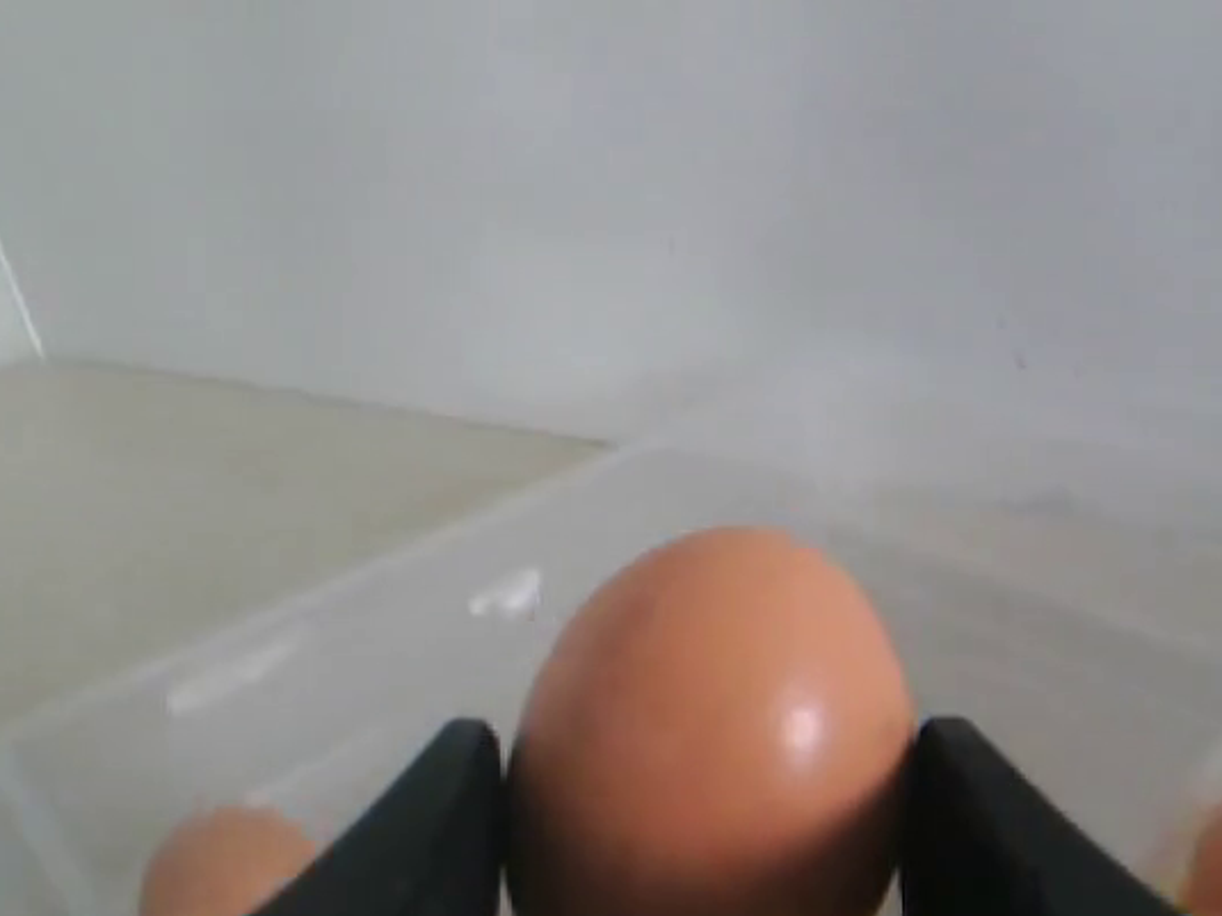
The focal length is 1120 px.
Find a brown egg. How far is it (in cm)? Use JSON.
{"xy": [720, 720], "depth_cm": 10.5}
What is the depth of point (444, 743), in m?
0.109
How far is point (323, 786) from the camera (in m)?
0.356
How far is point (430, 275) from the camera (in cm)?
60.4
